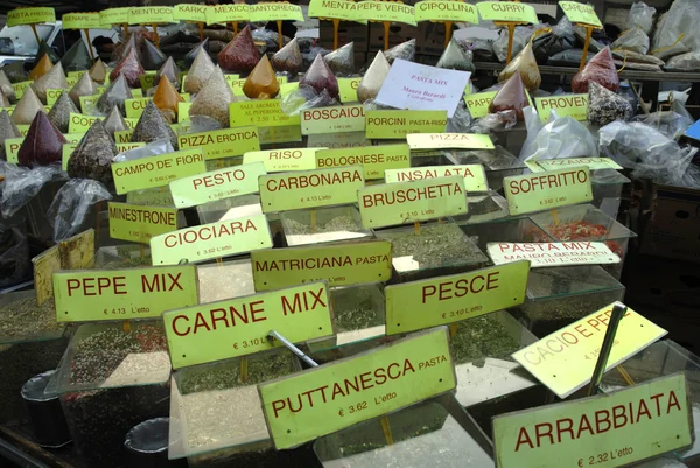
From the viewpoint of this photo, the clear plastic bag seen at (74, 205) is 153 cm away.
From the viewpoint of this photo, the yellow-green placard seen at (356, 388) is 103 cm away.
From the viewpoint of this photo, point (509, 325) is 124 cm away.
